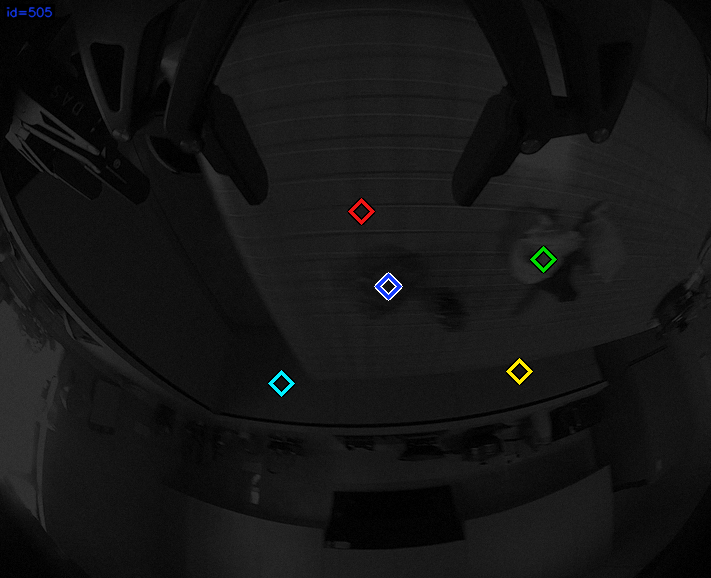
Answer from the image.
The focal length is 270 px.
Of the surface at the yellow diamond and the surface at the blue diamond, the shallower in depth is the surface at the blue diamond.
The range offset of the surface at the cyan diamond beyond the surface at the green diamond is 1.39m.
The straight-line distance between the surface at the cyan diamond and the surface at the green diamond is 1.76m.
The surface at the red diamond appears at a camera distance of 0.29m.
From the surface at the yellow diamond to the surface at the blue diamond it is 1.77m.
